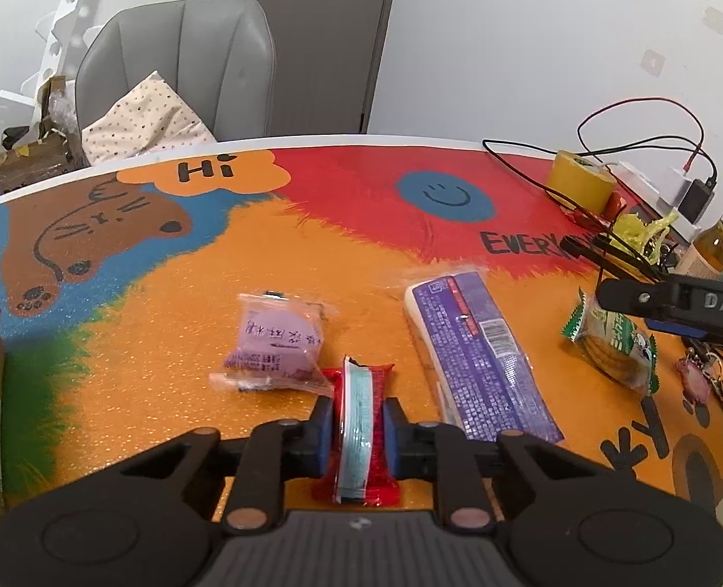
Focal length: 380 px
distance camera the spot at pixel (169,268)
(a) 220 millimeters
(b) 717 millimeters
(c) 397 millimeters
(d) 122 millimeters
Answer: (a) 220 millimeters
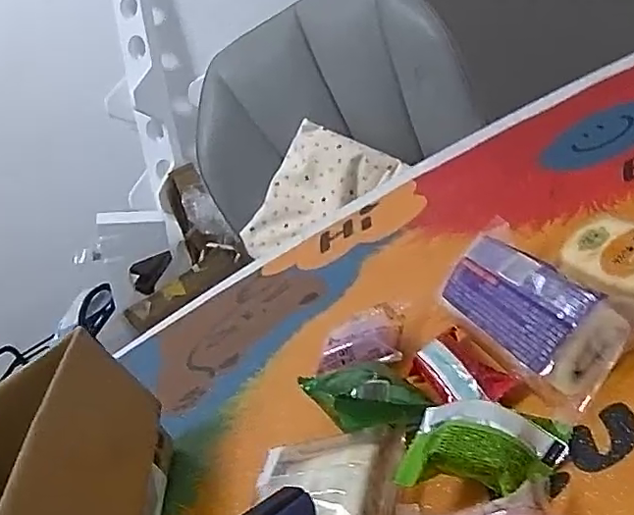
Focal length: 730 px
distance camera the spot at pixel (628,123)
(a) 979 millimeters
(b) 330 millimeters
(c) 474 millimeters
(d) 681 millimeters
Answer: (c) 474 millimeters
